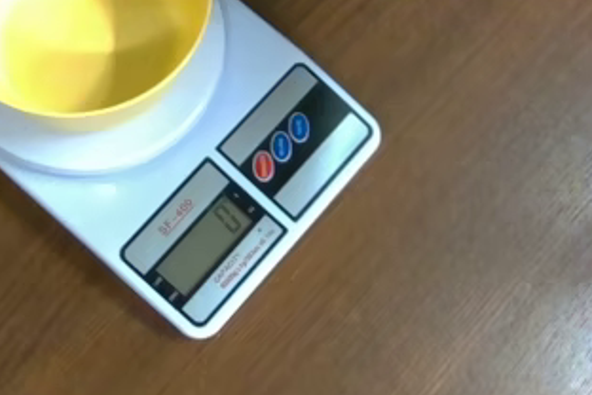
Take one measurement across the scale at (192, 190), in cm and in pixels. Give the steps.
Real size ~ 15.2 cm
Edges: (58, 217), (245, 5)
Apparent size = sqrt((245 - 58)**2 + (217 - 5)**2) = 283 px
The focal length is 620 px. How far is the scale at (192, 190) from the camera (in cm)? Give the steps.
Distance = focal length * real size / apparent size = 620 * 15.2 / 283 = 33.3 cm
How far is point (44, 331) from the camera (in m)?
0.315
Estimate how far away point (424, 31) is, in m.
0.360
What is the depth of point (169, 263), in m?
0.306
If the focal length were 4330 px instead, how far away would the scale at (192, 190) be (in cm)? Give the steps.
Distance = focal length * real size / apparent size = 4330 * 15.2 / 283 = 232.6 cm
